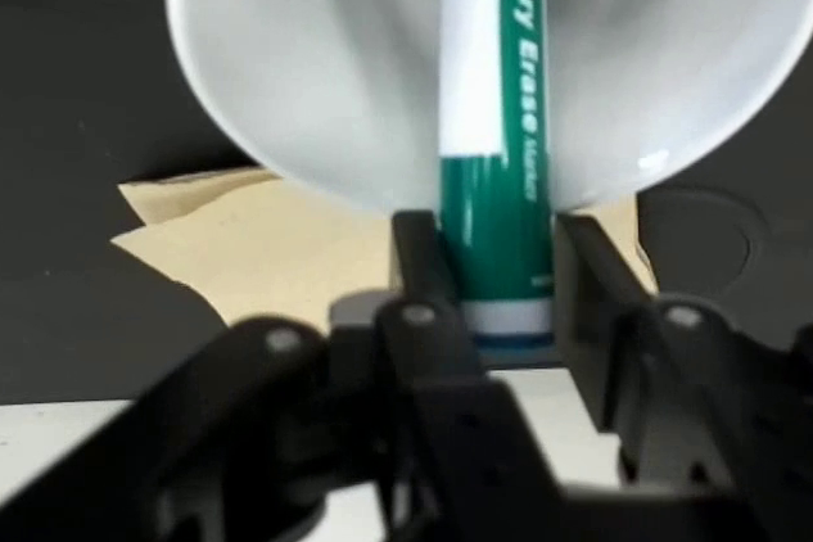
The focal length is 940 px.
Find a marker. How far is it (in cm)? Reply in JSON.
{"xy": [491, 28], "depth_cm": 15.3}
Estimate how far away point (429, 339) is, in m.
0.122
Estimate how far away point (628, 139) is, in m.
0.165
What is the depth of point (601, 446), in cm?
47.6
